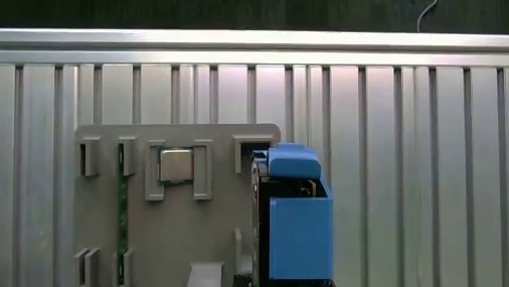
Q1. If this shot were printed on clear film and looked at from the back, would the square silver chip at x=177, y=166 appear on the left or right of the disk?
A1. right

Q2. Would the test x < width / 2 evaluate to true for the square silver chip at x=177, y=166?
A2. yes

